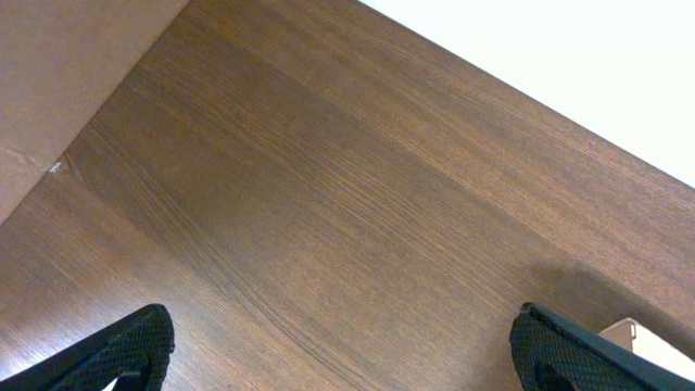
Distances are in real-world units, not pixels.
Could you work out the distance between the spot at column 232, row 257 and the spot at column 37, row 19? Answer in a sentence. I get 0.330m.
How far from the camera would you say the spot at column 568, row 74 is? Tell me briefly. About 0.396m from the camera.
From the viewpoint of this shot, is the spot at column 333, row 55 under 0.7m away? yes
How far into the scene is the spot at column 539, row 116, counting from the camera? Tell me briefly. 0.448m from the camera.
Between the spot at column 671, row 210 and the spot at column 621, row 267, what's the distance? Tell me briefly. Somewhere around 0.095m.
